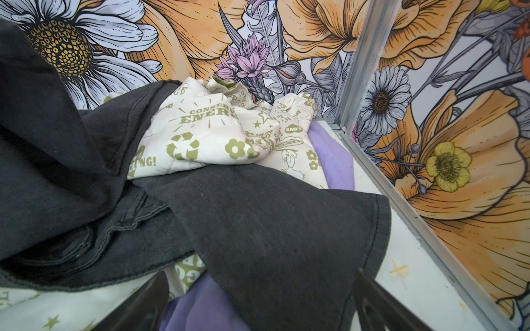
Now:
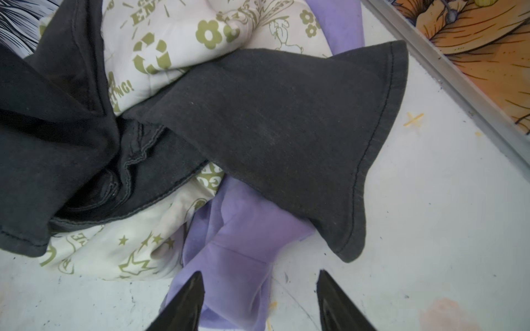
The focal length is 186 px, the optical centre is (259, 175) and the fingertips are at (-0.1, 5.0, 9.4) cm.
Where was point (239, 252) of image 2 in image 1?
out of view
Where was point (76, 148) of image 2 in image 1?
[73, 197]
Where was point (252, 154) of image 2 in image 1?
[240, 260]
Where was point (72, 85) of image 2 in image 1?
[105, 144]
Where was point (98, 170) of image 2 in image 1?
[79, 224]
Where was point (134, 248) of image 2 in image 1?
out of view
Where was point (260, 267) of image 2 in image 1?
out of view
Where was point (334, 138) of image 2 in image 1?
[323, 266]
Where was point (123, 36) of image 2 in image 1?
[167, 127]
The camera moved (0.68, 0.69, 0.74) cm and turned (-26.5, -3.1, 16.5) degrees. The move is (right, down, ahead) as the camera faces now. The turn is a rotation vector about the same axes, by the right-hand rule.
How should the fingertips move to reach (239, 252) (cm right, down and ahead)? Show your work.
Same point in image 1: out of view, so can't triangulate
Estimated depth ≈ 11.6 cm
Right of the camera ≈ -1.3 cm
Down from the camera ≈ 4.5 cm
Offset = (right, down, depth) - fingertips = (-1.3, 4.5, 11.6) - (-0.1, 5.0, 9.4) = (-1.2, -0.5, 2.2) cm
If I closed now, would that point be between the fingertips? no
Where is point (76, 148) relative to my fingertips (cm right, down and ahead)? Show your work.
Same point in image 1: (73, 197)
Lens distortion: small
Without the rotation = (73, 197) rotated by (26.5, 3.1, -16.5) degrees = (95, 160)
Parallax in x = 95 - 76 = 19 px
Pixels from centre = 95 - 259 = -164 px
Depth = (focal length × move right - pixels from centre × move ahead) / parallax = (186 × 0.68 - (-164) × 0.74) / 19 = (126.48 - (-121.36)) / 19 = 247.84 / 19 = 13.0 cm
Right of the camera = (x - centre x) × depth / focal length = (76 - 259) × 13.0 / 186 = -12.8 cm
Down from the camera = (y - centre y) × depth / focal length = (148 - 175) × 13.0 / 186 = -1.9 cm
Offset = (right, down, depth) - fingertips = (-12.8, -1.9, 13.0) - (-0.1, 5.0, 9.4) = (-12.7, -6.9, 3.6) cm
If I closed now, would that point be between the fingertips? no
